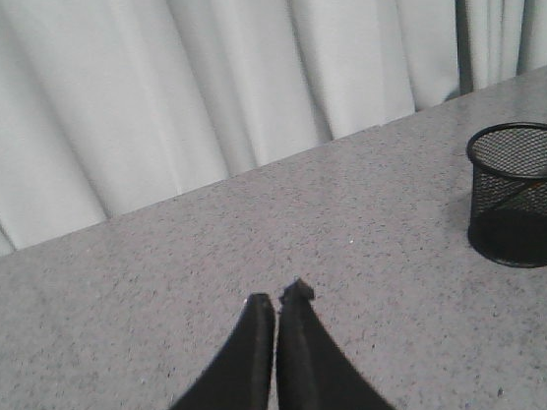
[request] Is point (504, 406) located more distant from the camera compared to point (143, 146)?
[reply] no
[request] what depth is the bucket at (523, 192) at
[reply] 15 inches
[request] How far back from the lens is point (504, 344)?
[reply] 14 inches
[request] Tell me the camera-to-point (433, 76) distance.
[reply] 28 inches
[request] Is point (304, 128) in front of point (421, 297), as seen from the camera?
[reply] no
